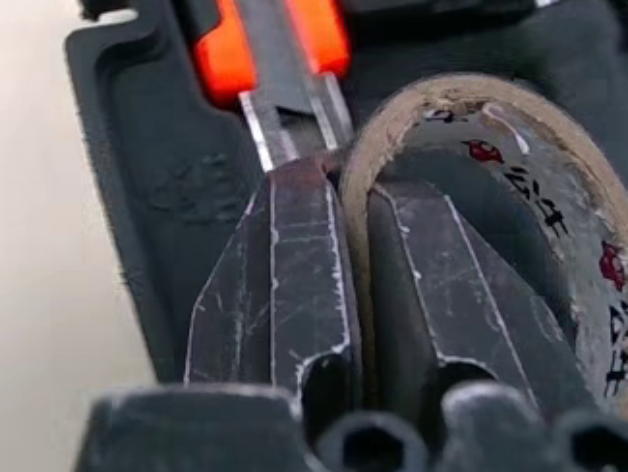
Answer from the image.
**For this image, determine the depth of the small dark tape roll at (530, 213). Report lengths in metres. Leave out the unit.**
0.126

**For this image, determine the depth of the surface at (474, 337). Report lengths in metres. Leave out the unit.**
0.065

**For this image, determine the depth of the surface at (302, 271). Report lengths in metres. Leave out the unit.**
0.072

**For this image, determine the depth of the surface at (80, 372). Report lengths in metres. Leave out the unit.**
0.143

**For this image, determine the depth of the surface at (24, 190). Report lengths in metres. Leave out the unit.**
0.150

**For this image, determine the depth of the surface at (584, 385). Report lengths in metres. Leave out the unit.**
0.064

**Tell me the distance from the viewpoint to the surface at (275, 354). Report lengths in metres. Leave out the unit.**
0.064

**Please compute the straight-line distance between the small dark tape roll at (530, 213) and the surface at (474, 337). Report lengths in metres. Leave out the unit.**
0.066

